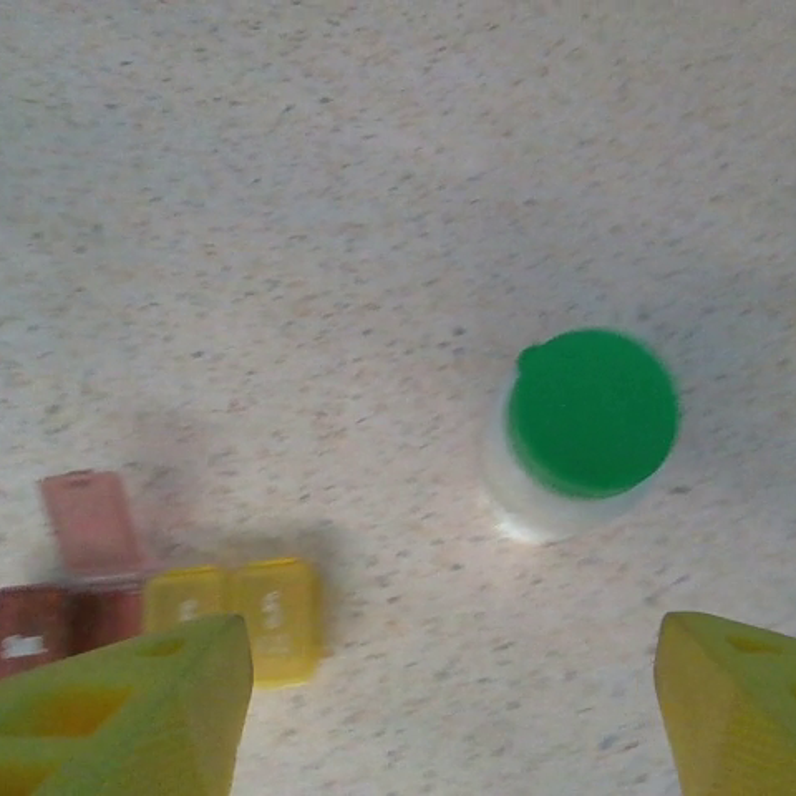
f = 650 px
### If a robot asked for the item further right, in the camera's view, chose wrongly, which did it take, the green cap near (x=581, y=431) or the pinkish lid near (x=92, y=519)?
the pinkish lid

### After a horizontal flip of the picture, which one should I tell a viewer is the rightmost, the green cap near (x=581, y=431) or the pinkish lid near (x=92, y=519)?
the pinkish lid

